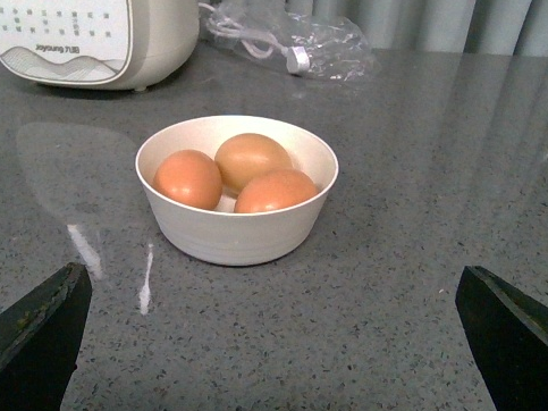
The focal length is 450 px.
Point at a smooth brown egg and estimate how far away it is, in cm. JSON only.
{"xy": [246, 156], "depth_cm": 28.3}
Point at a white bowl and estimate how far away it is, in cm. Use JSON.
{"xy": [221, 237], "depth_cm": 23.1}
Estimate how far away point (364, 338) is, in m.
0.211
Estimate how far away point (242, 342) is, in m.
0.209
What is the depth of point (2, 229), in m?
0.280
